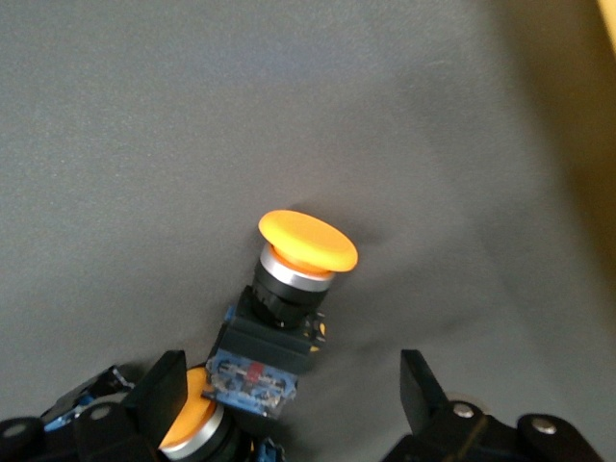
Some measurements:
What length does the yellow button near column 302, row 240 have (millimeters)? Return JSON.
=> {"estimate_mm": 41}
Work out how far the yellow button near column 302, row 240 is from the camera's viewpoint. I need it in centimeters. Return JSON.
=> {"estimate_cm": 14.1}
